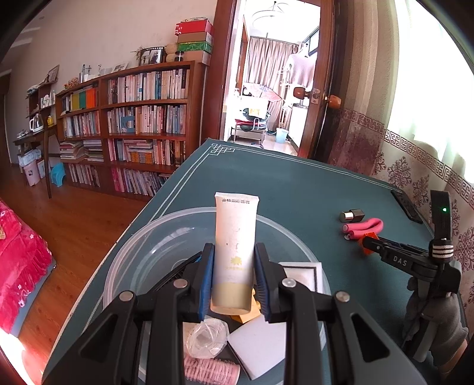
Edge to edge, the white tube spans 2.4 cm.
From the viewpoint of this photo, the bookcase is 108.0 cm away.
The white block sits 11.0 cm from the camera.
